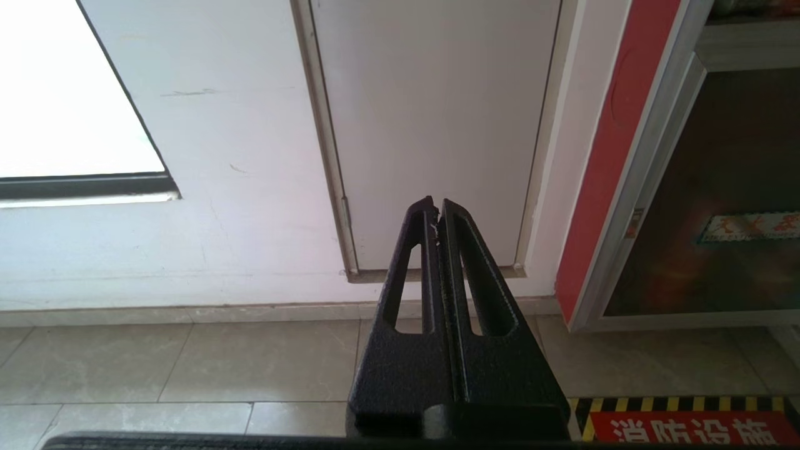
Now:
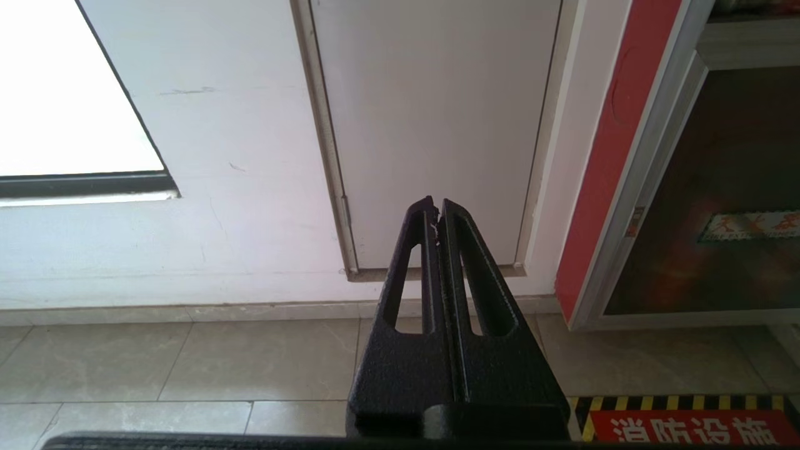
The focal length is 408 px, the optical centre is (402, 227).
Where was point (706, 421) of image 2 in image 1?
[706, 422]
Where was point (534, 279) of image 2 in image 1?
[534, 280]
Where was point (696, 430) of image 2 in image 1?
[696, 431]
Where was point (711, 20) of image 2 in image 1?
[709, 22]
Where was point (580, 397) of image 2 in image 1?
[580, 398]
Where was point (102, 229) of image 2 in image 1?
[103, 230]
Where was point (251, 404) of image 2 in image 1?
[251, 405]
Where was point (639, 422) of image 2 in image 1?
[639, 423]
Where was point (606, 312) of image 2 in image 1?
[606, 314]
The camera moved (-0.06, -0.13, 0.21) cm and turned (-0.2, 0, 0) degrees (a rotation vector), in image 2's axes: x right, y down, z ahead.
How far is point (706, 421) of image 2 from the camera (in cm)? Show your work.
Match in image 1: (706, 422)
Lens distortion: small
Corrected for the turn = (706, 422) rotated by (0.2, 0, 0) degrees = (705, 420)
Parallax in x = 705 - 706 = -1 px, too small to triangulate
Depth by eye ≈ 108.4 cm
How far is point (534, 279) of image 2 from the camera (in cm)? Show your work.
Match in image 1: (534, 280)
Lens distortion: small
Corrected for the turn = (534, 280) rotated by (0.2, 0, 0) degrees = (534, 279)
Parallax in x = 534 - 534 = 0 px, too small to triangulate
Depth by eye ≈ 129.2 cm
